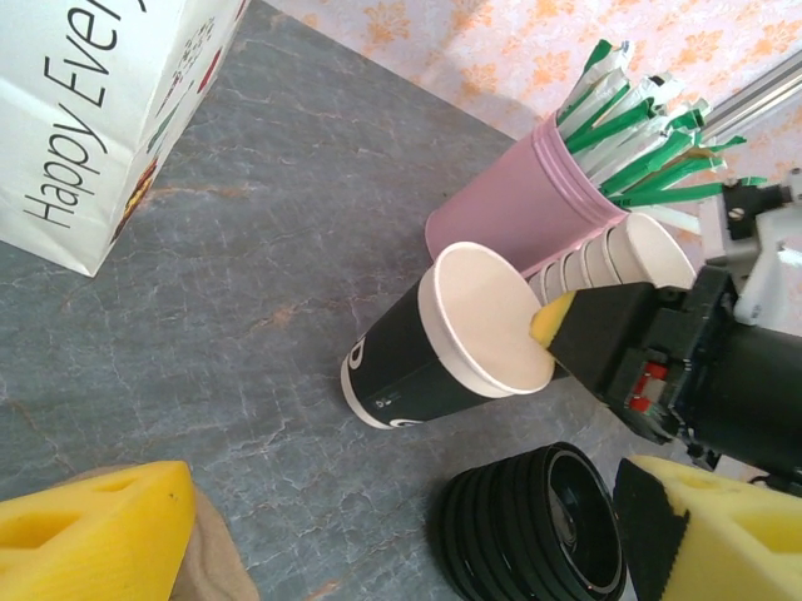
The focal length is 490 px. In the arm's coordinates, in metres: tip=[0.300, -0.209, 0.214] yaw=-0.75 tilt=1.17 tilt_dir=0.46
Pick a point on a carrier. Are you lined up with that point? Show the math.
Carrier: at (213, 564)
Spot straight below the gripper: (130, 566)
Gap right in the picture ≈ 0.012 m
Gap up in the picture ≈ -0.004 m
Picture right, in the arm's axes = (cos(yaw), sin(yaw)) = (cos(-0.75), sin(-0.75)) = (0.732, -0.682)
Picture up, in the arm's axes = (-sin(yaw), cos(yaw)) = (0.682, 0.732)
Move = gap right * picture right + gap up * picture up = 0.012 * (0.732, -0.682) + (-0.004) * (0.682, 0.732) = (0.006, -0.011) m
Goal = tip + move = (0.300, -0.209) + (0.006, -0.011) = (0.306, -0.220) m
Distance to move = sqrt(0.006^2 + (-0.011)^2) = 0.013 m
Lined up (within 0.02 m)? 0.013 < 0.02, so yes
